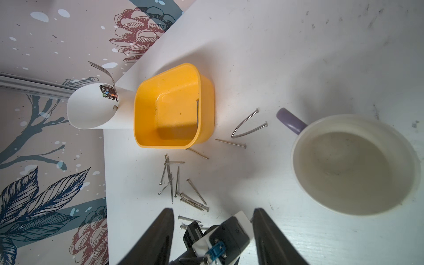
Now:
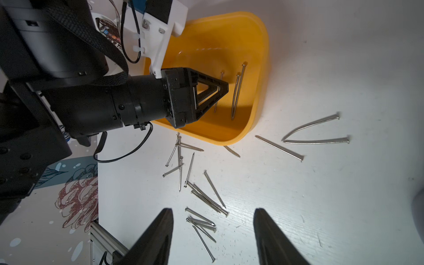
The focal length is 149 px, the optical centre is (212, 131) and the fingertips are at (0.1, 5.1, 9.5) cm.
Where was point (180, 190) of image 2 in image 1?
[172, 202]
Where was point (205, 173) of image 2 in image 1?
[188, 180]
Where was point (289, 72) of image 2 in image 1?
[225, 91]
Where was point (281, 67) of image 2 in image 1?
[221, 89]
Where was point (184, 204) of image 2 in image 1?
[177, 213]
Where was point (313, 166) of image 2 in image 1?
[253, 149]
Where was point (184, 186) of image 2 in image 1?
[174, 196]
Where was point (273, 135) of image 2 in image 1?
[226, 135]
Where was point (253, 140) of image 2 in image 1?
[215, 143]
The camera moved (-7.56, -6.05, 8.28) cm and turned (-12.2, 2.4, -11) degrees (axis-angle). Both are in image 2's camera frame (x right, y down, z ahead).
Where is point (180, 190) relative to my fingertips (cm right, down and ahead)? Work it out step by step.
Match in image 1: (172, 202)
Lens distortion: small
With the camera's turn undone = (172, 202) rotated by (12.2, -2.4, 11) degrees = (159, 158)
Parallax in y = 158 − 190 = -32 px
Pixels from centre = 158 − 131 = 27 px
Depth = (focal length × move down − pixels from centre × move ahead) ÷ parallax = (149 × (-6.05) − 27 × 8.28) ÷ (-32) = (-901.45 − 223.56) ÷ (-32) = -1125.01 ÷ (-32) = 35.2 cm
Right of the camera ≈ -7.6 cm
Down from the camera ≈ 13.1 cm
Offset = (right, down, depth) − fingertips = (-7.6, 13.1, 35.2) − (0.1, 5.1, 9.5) = (-7.7, 8.0, 25.7) cm
Between the fingers? no
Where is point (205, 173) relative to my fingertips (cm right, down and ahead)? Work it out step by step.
Match in image 1: (188, 180)
Lens distortion: small
With the camera's turn undone = (188, 180) rotated by (12.2, -2.4, 11) degrees = (177, 141)
Parallax in y = 141 − 173 = -32 px
Pixels from centre = 141 − 131 = 10 px
Depth = (focal length × move down − pixels from centre × move ahead) ÷ parallax = (149 × (-6.05) − 10 × 8.28) ÷ (-32) = (-901.45 − 82.8) ÷ (-32) = -984.25 ÷ (-32) = 30.8 cm
Right of the camera ≈ -1.5 cm
Down from the camera ≈ 8.2 cm
Offset = (right, down, depth) − fingertips = (-1.5, 8.2, 30.8) − (0.1, 5.1, 9.5) = (-1.6, 3.1, 21.3) cm
Between the fingers? no
